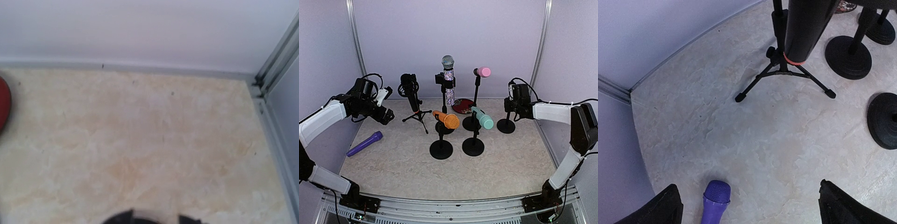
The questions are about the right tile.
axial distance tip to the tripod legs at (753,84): 23 centimetres
